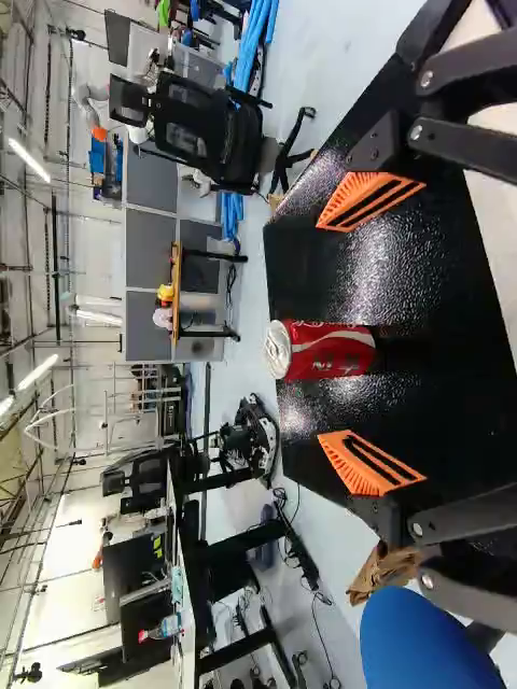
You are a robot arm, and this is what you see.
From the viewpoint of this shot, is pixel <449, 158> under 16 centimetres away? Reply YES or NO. YES
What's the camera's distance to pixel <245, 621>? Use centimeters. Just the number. 277.7
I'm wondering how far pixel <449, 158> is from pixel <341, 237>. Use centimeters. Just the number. 23.1
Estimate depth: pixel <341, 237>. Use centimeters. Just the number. 31.5
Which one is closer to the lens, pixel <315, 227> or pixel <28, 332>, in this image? pixel <315, 227>
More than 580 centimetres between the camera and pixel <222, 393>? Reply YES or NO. NO
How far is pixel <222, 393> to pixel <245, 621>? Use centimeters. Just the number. 253.3
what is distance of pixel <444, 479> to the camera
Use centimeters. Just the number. 20.4
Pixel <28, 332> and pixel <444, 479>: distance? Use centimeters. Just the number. 847.0
